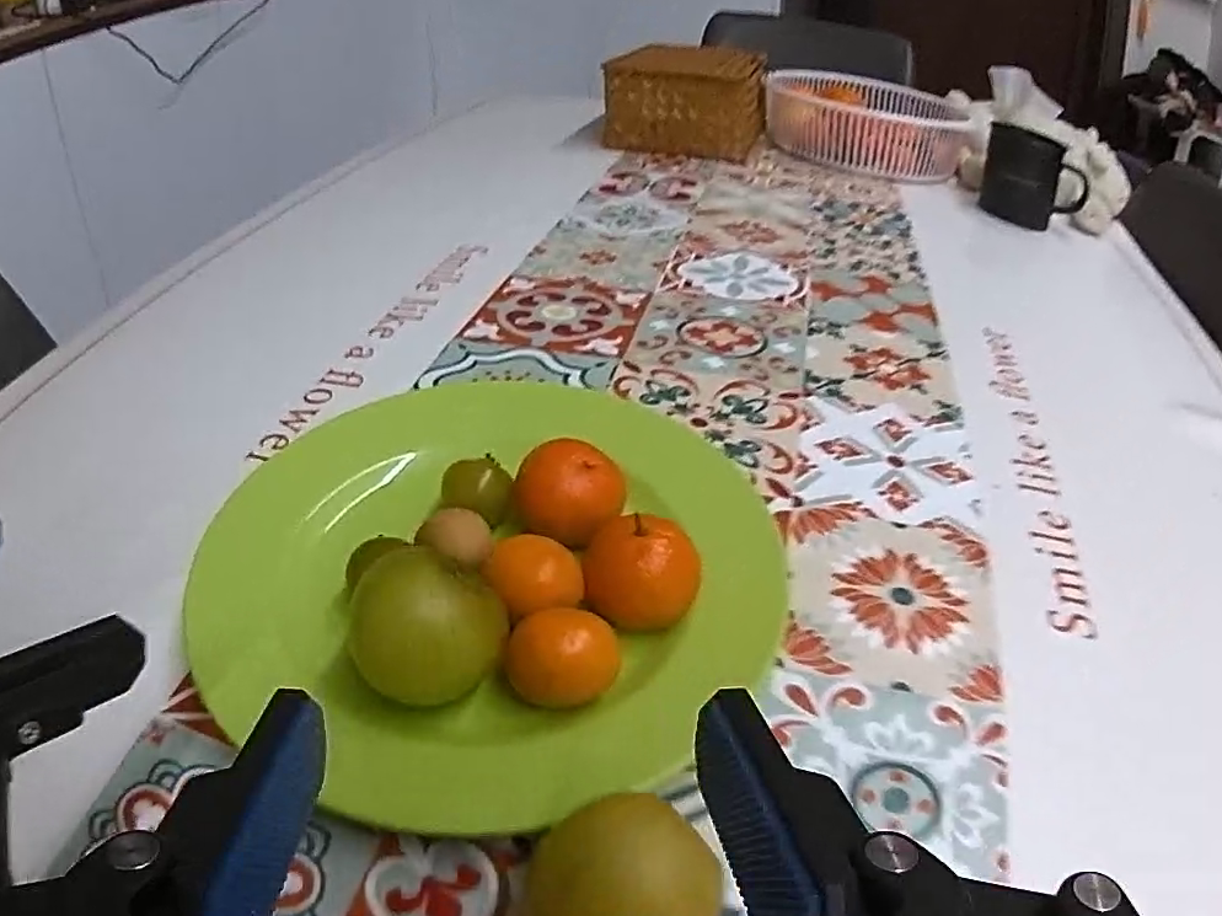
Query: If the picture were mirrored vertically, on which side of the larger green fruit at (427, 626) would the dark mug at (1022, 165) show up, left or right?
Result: right
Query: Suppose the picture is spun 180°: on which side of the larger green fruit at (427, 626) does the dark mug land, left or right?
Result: left
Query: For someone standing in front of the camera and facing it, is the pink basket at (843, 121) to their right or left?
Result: left
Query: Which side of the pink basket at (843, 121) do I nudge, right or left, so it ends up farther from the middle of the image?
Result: left
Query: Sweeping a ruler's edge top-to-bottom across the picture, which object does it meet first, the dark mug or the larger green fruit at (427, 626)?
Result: the dark mug
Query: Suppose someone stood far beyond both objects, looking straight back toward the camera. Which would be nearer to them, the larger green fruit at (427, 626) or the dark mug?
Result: the dark mug
